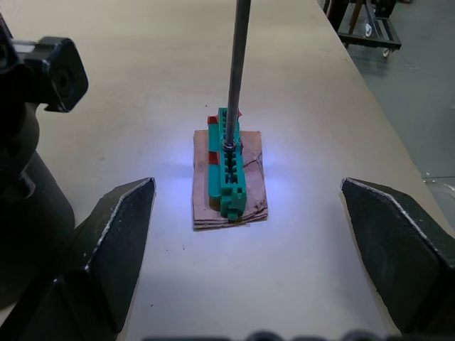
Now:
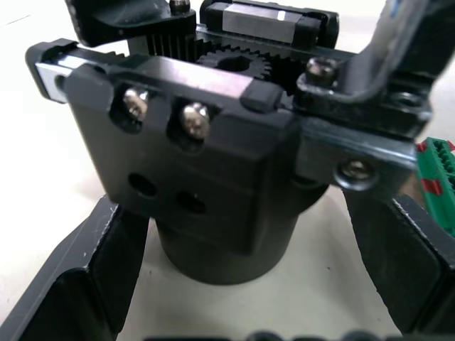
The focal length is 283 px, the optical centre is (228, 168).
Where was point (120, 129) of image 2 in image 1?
out of view
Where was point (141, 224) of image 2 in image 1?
on the gripper
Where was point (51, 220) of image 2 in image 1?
out of view
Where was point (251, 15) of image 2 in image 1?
out of view
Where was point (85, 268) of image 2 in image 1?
on the gripper
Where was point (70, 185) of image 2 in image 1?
out of view
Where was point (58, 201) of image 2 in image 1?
out of view
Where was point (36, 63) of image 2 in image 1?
out of view
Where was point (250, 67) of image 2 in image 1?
out of view
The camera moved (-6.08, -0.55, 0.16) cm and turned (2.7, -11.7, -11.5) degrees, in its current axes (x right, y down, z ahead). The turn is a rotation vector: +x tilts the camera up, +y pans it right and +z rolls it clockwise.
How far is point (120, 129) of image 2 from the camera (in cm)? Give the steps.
Same point in image 1: out of view, so can't triangulate
Estimated depth ≈ 4.7 cm
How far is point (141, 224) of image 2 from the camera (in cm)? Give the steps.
Same point in image 1: it moves with the camera, so can't triangulate
Estimated depth ≈ 8.2 cm
